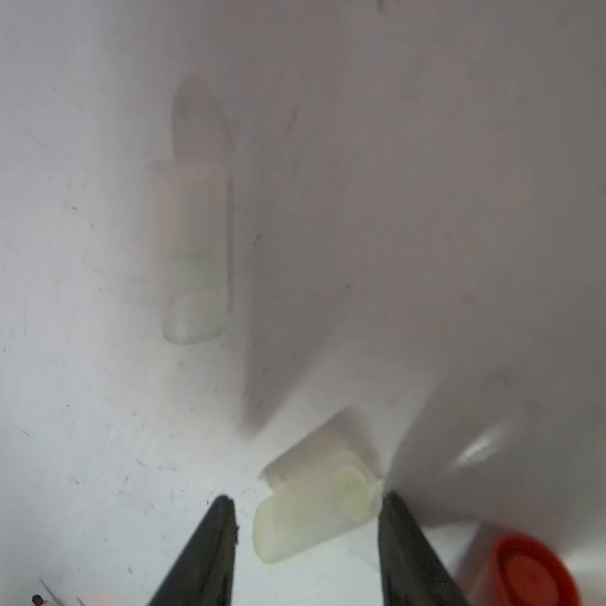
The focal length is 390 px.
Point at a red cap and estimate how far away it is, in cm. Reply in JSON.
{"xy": [538, 604], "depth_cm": 7.7}
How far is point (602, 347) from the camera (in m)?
0.063
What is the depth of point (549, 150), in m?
0.056
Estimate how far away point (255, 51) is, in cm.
7.0
